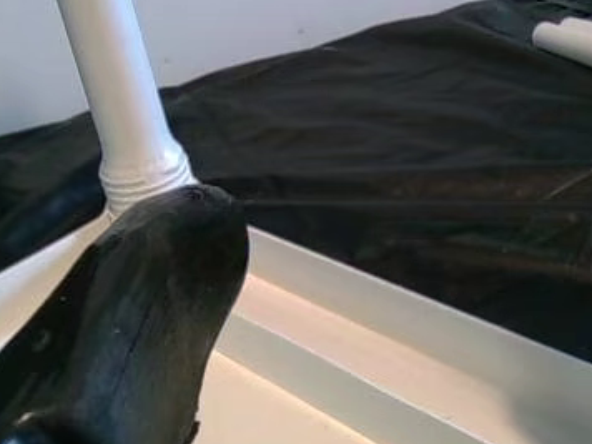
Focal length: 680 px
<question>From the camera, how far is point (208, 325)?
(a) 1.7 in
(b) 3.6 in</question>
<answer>(b)</answer>
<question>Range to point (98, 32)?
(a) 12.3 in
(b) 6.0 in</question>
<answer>(a)</answer>
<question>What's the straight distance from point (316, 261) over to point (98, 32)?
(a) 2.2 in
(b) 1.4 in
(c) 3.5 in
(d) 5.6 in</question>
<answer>(d)</answer>
